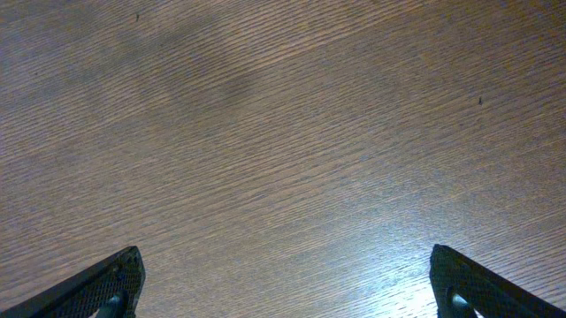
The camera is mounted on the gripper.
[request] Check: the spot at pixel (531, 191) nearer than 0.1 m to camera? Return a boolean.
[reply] false
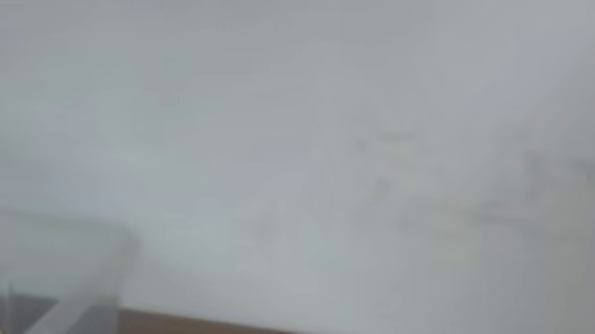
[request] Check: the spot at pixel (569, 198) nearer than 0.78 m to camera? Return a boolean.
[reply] true
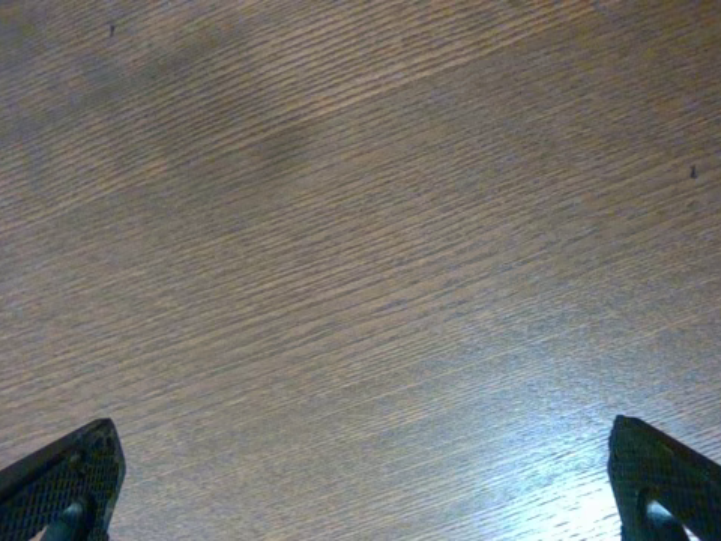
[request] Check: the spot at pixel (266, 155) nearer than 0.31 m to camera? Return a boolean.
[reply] true
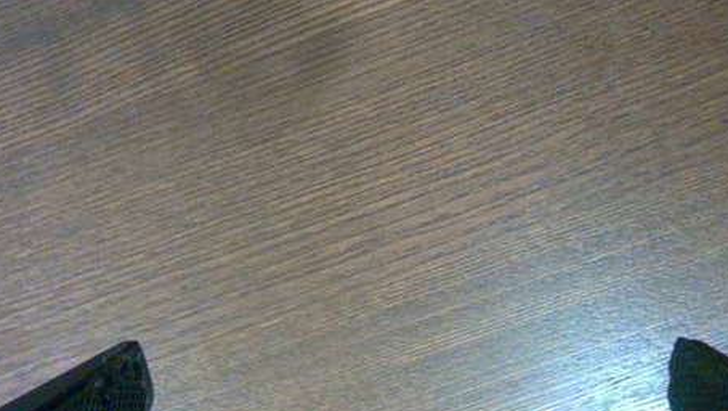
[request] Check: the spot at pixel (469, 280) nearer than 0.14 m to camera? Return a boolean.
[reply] false
